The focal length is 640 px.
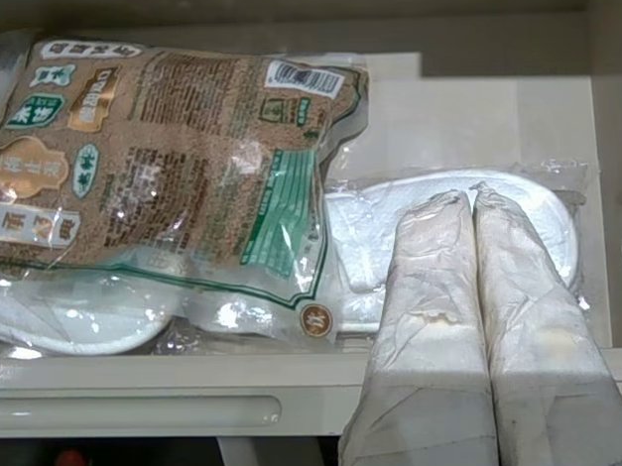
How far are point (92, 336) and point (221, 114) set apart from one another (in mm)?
170

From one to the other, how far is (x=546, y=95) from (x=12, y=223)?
1.264 feet

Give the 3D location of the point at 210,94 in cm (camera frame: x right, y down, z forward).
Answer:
(-6.7, -9.6, 46.6)

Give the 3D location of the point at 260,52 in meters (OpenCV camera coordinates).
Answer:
(-0.038, -0.144, 0.528)

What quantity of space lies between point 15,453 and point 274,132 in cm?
41.0

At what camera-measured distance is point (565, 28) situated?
478mm

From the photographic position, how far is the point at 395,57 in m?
0.503

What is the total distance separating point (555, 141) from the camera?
0.461 meters

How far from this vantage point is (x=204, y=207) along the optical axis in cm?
44.0

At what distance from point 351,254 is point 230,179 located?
0.316 ft

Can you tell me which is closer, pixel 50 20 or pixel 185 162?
pixel 185 162

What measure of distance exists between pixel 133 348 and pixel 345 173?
19.0 cm

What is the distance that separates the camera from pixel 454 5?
0.484 metres

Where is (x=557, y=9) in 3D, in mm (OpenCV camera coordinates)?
(191, -174, 479)

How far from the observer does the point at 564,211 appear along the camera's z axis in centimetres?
40.6

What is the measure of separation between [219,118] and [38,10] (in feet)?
0.613

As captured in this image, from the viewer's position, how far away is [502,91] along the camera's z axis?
1.569 feet

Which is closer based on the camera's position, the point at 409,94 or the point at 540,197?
the point at 540,197

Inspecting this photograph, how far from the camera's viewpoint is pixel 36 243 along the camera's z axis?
0.457 meters

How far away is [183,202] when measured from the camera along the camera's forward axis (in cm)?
44.2
